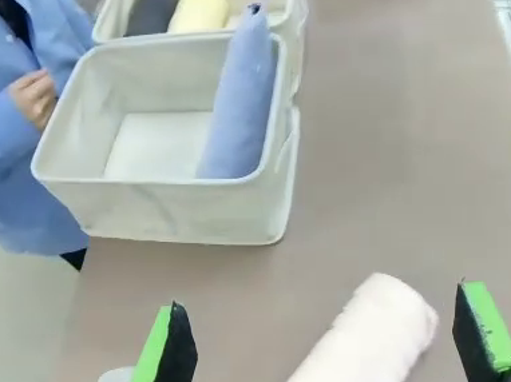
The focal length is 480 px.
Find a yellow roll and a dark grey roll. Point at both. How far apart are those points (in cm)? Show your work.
Yellow roll: pixel (202, 8), depth ≈ 73.5 cm
Dark grey roll: pixel (155, 6), depth ≈ 74.5 cm
Gap across the image ≈ 8.0 cm
Depth gap = 74.5 − 73.5 = 1.0 cm
Total distance = √(gap across the image² + depth gap²) = √(8.0² + 1.0²) = 8.1 cm
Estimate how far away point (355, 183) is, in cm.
60.5
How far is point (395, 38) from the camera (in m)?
0.742
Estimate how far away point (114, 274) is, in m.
0.577
